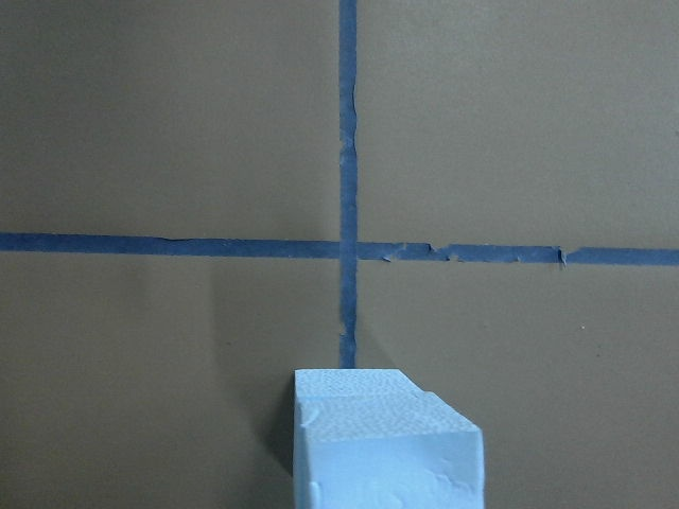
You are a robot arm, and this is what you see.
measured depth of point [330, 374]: 0.26 meters
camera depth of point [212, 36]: 0.27 meters
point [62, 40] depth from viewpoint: 0.27 meters
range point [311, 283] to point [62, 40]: 0.19 meters
